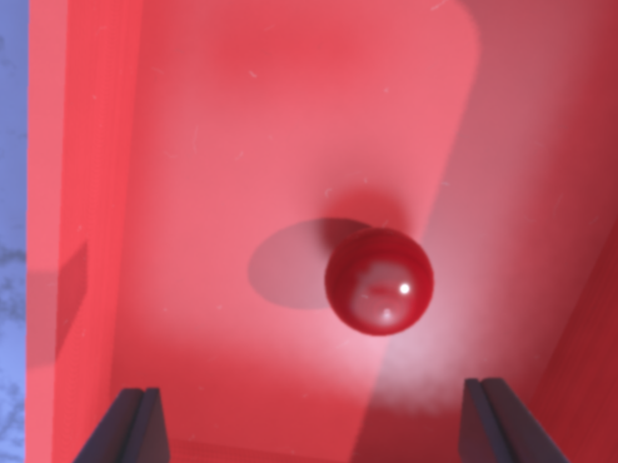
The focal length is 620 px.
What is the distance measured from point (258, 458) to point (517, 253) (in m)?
0.146

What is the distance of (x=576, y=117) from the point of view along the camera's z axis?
0.737ft

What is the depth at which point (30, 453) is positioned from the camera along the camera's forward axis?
177 mm

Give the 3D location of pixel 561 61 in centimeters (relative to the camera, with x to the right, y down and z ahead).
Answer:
(8.6, -5.8, 21.6)

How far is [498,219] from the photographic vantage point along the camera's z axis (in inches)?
9.49

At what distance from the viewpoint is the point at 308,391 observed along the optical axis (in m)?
0.274

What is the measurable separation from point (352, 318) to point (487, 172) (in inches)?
2.94

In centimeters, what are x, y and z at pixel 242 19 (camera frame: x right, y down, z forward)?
(-2.2, -7.0, 20.5)

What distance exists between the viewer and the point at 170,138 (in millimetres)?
222

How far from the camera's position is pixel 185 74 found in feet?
0.696

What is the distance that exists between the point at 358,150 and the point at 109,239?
0.093 meters

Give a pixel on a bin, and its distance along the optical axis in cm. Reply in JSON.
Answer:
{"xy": [324, 135], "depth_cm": 22.4}

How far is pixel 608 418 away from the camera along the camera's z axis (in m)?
0.226

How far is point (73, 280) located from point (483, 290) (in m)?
0.161

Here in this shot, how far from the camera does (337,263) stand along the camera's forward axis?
0.217 m

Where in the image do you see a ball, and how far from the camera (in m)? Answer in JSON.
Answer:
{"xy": [379, 282], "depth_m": 0.208}
